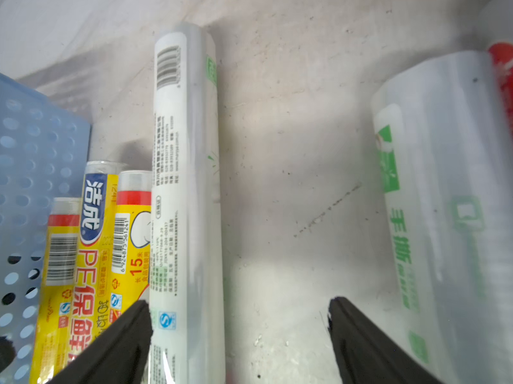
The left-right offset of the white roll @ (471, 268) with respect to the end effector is 3.6 in to the right.
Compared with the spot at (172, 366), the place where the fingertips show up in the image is higher.
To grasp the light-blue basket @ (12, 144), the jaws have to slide left.
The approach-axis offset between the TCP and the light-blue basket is 4.4 in.
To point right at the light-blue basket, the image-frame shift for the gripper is up.
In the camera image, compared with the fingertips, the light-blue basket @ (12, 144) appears higher.
